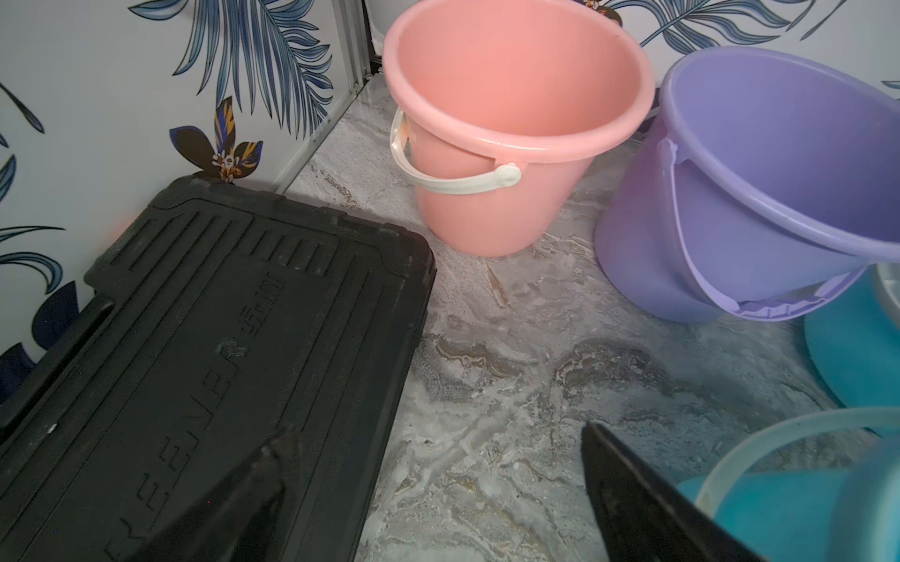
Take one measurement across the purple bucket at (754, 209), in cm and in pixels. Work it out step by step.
True size ≈ 21.5 cm
Edge pixels: (747, 47), (747, 318)
Apparent size = 318 − 47 = 271 px
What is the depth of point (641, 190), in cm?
26.2
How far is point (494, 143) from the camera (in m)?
0.199
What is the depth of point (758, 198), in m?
0.186
